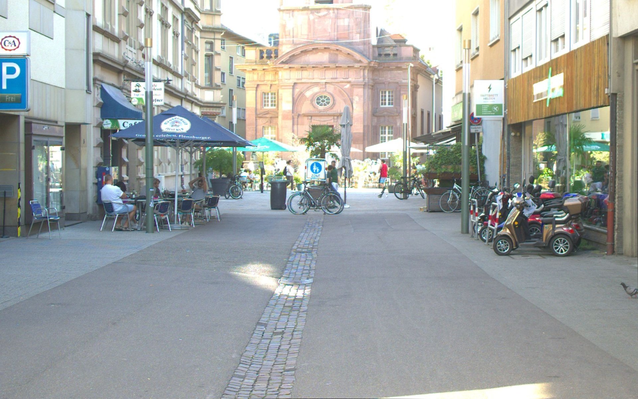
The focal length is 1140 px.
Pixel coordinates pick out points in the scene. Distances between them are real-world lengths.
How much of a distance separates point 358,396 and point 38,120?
18.0 metres

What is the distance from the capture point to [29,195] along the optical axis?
23.9 metres

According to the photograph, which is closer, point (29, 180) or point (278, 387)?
point (278, 387)

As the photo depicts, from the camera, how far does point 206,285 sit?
50.3ft

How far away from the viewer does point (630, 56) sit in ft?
63.1

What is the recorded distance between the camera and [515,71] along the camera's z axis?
32364 millimetres

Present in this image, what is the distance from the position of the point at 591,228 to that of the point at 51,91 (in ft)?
40.4

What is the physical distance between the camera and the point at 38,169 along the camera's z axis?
24208mm

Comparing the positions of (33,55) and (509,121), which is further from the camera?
(509,121)

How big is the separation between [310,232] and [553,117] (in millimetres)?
6406

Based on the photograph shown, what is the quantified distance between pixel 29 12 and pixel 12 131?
252 centimetres

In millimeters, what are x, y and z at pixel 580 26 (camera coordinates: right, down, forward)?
(5342, -3407, 23105)

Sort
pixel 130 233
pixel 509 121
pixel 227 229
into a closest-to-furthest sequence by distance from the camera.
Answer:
1. pixel 130 233
2. pixel 227 229
3. pixel 509 121

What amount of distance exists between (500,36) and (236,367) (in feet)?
90.2

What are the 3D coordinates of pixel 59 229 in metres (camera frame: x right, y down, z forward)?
(-5.26, 0.70, 23.33)

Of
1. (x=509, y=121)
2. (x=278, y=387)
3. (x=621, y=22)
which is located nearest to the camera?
(x=278, y=387)

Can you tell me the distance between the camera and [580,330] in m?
11.1

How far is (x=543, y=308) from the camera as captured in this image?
12849mm

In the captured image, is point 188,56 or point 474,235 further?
point 188,56

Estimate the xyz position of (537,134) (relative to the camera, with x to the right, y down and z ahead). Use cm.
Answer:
(596, -164, 3075)

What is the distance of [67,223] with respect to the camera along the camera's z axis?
27107 mm

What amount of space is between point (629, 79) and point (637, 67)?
0.79 ft

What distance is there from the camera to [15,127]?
23.8 m
